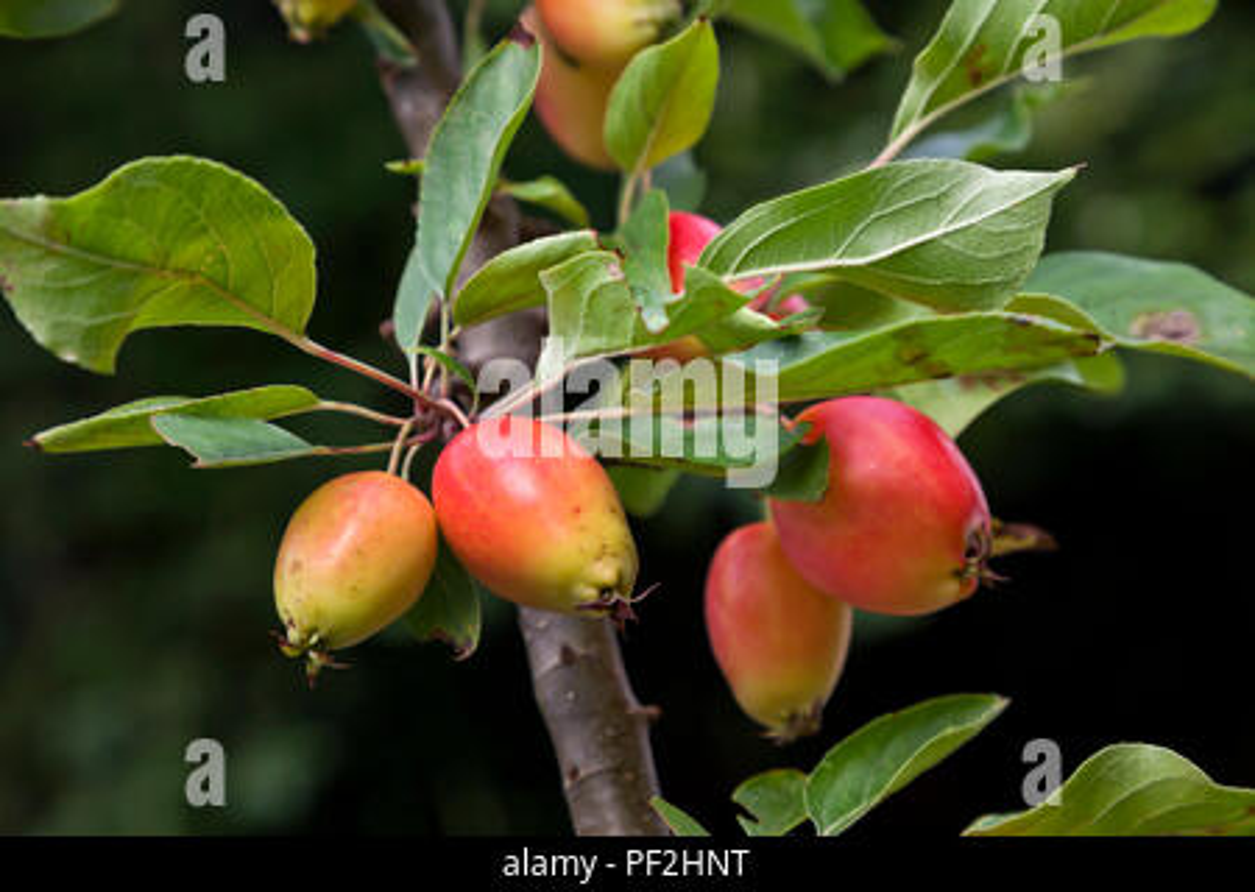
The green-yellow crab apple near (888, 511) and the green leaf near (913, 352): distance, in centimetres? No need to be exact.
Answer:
Approximately 5 cm.
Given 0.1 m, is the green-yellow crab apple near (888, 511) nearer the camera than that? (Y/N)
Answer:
N.
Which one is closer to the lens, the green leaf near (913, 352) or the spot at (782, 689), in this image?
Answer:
The green leaf near (913, 352).
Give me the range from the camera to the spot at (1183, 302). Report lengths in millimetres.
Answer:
Approximately 367 mm.
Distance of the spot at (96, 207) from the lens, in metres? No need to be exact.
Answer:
Approximately 0.29 m.
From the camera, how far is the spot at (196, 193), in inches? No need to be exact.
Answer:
Approximately 12 in.
